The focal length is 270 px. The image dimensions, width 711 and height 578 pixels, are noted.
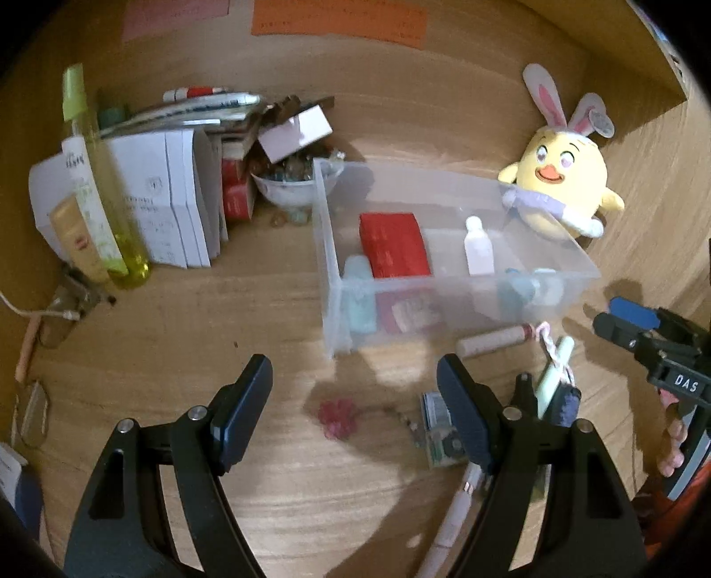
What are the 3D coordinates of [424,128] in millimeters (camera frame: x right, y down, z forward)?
(98, -223, 329)

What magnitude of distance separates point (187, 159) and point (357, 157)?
0.245m

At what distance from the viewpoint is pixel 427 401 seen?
0.548ft

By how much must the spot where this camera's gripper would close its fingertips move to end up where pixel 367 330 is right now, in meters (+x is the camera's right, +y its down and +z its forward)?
(0.008, -0.008, 0.043)

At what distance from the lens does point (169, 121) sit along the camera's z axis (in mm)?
157

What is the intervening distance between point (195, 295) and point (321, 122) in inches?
8.16

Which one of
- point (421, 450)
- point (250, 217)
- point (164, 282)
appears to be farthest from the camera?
point (250, 217)

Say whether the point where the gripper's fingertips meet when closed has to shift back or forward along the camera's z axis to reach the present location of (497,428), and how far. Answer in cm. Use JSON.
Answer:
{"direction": "back", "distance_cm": 6.7}

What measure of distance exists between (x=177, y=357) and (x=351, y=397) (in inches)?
5.23

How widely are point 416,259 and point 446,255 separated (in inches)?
2.47

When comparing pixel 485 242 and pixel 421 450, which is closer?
pixel 421 450

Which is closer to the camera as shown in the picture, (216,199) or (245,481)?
(245,481)

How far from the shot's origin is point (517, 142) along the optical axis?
0.352 meters

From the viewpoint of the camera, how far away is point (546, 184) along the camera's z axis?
0.960ft

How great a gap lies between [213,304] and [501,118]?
1.502 feet

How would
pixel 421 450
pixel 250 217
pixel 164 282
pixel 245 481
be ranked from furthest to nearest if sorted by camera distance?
pixel 250 217 → pixel 164 282 → pixel 421 450 → pixel 245 481

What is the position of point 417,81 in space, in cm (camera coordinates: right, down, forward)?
(8.1, -26.9, 27.5)

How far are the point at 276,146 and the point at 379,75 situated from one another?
0.166 m

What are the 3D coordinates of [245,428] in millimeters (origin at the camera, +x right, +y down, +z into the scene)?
(-36, 46, 76)

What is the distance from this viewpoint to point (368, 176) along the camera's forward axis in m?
0.253

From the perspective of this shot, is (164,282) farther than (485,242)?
No

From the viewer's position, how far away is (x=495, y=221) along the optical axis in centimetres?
32.3

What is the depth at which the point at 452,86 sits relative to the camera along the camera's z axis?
0.283 m

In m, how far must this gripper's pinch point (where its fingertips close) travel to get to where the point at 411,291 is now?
0.047

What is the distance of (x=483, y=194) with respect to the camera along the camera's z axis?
11.36 inches

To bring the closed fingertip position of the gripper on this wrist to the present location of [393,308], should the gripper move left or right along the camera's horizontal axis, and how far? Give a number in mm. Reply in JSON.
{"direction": "right", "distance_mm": 22}

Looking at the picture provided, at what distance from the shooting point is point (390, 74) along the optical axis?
0.265m
